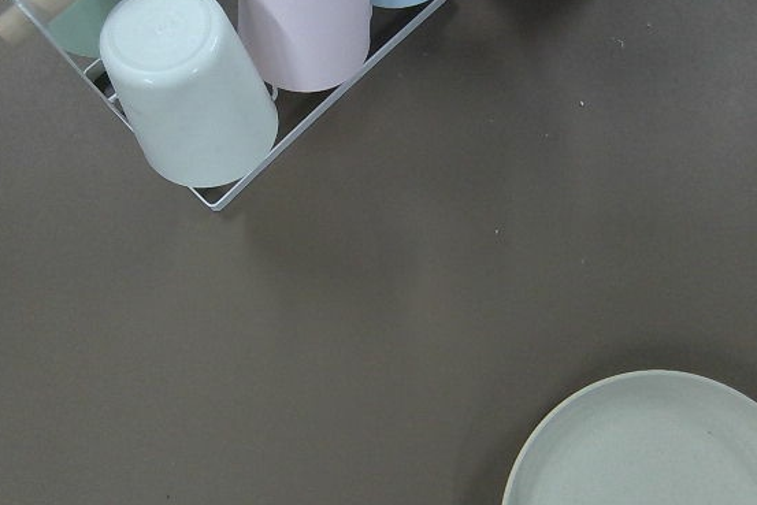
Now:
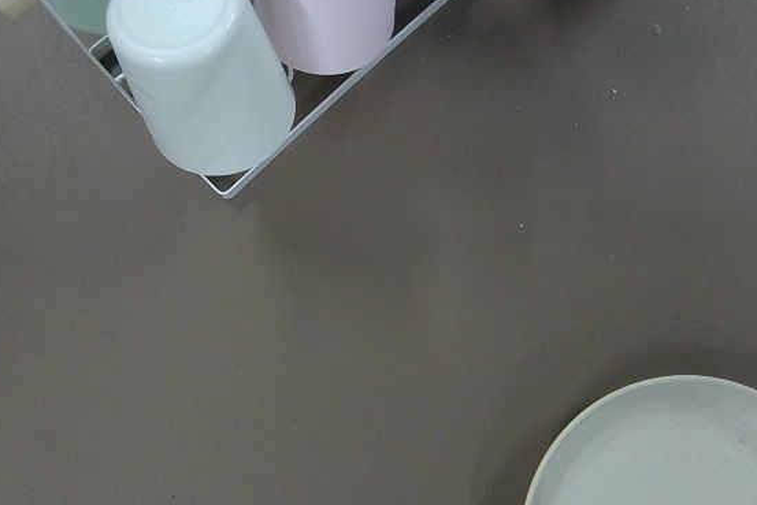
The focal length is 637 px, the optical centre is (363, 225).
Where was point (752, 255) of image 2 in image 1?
[715, 255]
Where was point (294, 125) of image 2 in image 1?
[279, 139]
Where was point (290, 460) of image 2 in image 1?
[279, 459]
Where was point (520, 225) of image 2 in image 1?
[495, 231]
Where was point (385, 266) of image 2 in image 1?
[367, 272]
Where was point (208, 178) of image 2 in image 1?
[197, 190]
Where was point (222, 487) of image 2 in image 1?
[214, 487]
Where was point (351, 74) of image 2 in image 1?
[331, 91]
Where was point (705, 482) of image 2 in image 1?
[676, 473]
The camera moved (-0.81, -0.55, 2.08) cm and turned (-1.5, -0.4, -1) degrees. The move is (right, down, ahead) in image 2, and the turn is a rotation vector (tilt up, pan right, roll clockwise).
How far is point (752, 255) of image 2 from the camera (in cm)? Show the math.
Match in image 1: (715, 255)
Lens distortion: small
Corrected for the turn = (715, 255) rotated by (1.5, 0.4, 1) degrees = (720, 245)
Parallax in x = 720 − 752 = -32 px
Pixels from centre = 720 − 363 = 357 px
Depth = (focal length × move right − pixels from centre × move ahead) / parallax = (637 × (-0.81) − 357 × 2.08) / (-32) = (-515.97 − 742.56) / (-32) = -1258.53 / (-32) = 39.3 cm
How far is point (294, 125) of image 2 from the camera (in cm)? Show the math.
Match in image 1: (279, 139)
Lens distortion: small
Corrected for the turn = (279, 139) rotated by (1.5, 0.4, 1) degrees = (285, 121)
Parallax in x = 285 − 294 = -9 px, too small to triangulate
Depth by eye ≈ 41.4 cm
